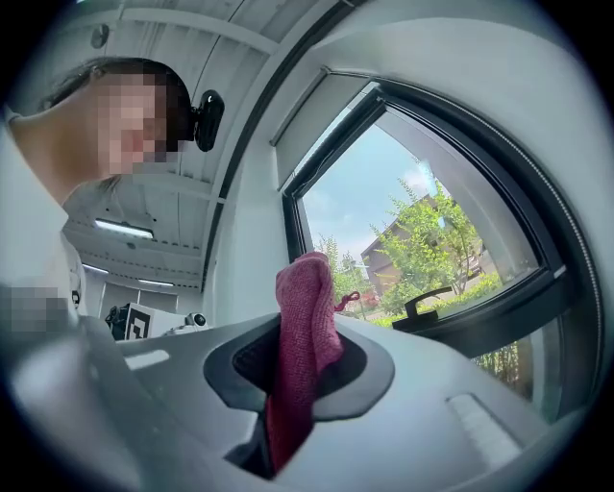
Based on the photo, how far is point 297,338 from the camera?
0.07 meters

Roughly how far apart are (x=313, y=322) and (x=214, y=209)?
7.197ft

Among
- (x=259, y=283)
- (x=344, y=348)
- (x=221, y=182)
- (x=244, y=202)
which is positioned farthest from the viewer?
(x=221, y=182)

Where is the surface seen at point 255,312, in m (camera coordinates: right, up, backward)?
(-0.170, -0.220, -0.440)

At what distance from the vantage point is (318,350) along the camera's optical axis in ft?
0.22

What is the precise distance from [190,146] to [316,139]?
5.139 ft

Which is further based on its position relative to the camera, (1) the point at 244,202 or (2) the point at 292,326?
(1) the point at 244,202

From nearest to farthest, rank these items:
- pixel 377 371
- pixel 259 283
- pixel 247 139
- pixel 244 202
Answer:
pixel 377 371, pixel 259 283, pixel 244 202, pixel 247 139

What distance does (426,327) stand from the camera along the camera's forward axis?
261 mm

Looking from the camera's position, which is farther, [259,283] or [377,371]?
[259,283]

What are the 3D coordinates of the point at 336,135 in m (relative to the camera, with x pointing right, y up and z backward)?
(0.132, 0.491, -0.541)

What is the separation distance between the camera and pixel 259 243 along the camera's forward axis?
58.4 cm

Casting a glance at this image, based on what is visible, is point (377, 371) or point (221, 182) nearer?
point (377, 371)

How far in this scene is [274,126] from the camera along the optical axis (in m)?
0.98

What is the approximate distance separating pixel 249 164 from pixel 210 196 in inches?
46.54

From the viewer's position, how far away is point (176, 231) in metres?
2.18

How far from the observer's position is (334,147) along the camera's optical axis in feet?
1.89

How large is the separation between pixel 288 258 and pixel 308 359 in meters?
0.58

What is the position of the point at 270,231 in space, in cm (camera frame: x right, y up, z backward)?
(-16.7, 6.8, -65.1)

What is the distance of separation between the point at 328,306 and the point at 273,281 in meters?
0.49

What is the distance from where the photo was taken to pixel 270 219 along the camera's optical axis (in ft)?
2.24

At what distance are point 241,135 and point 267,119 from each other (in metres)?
0.35

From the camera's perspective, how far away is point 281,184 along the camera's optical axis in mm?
805
